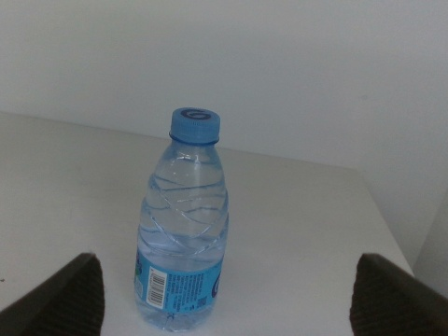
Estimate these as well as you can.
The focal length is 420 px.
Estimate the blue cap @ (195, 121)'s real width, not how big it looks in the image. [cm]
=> 3.0 cm.
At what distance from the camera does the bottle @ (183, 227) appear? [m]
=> 0.275 m.
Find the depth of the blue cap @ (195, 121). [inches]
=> 10.4 in.
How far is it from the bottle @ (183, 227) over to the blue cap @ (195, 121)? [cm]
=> 6.9 cm.
